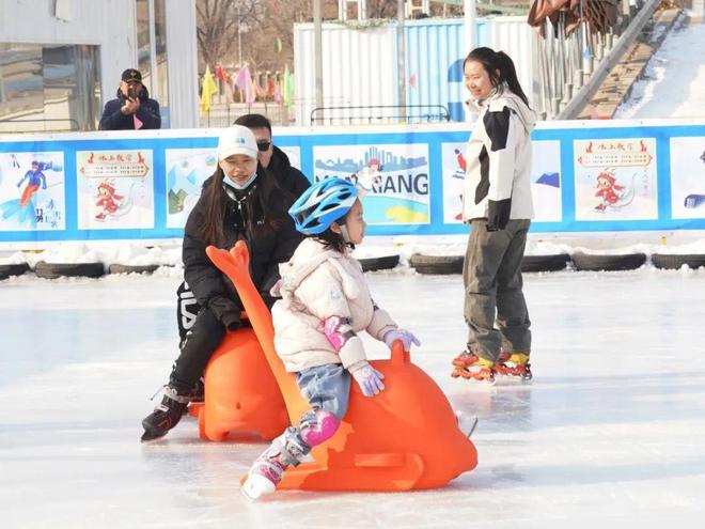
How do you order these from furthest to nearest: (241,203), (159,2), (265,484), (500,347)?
(159,2) > (500,347) > (241,203) > (265,484)

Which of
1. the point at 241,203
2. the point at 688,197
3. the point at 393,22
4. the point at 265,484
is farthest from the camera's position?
the point at 393,22

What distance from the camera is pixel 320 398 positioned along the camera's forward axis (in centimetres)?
465

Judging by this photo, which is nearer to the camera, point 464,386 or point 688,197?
point 464,386

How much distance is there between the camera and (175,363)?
5766 millimetres

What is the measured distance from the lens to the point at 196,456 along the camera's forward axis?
540 centimetres

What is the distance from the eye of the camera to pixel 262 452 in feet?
17.9

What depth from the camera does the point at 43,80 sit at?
19.2 m

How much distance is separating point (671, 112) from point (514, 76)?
1308cm

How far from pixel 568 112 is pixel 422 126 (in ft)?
23.3

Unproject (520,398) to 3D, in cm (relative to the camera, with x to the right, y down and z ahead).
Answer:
(71, 56, 648)

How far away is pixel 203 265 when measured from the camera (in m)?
5.84

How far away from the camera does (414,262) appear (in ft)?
38.8

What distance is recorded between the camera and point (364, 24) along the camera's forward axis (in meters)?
32.4

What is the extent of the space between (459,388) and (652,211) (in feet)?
18.7

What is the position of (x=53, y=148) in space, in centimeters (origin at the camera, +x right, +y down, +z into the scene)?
(-248, -97, 1280)

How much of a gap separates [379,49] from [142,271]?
820 inches

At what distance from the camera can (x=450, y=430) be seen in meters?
4.77

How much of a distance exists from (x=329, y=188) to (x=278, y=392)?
43.7 inches

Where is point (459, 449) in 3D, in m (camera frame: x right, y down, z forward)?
(0.33, 0.57, 4.77)

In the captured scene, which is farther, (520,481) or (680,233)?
(680,233)

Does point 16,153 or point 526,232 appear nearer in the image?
point 526,232

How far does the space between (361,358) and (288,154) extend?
7.96 metres
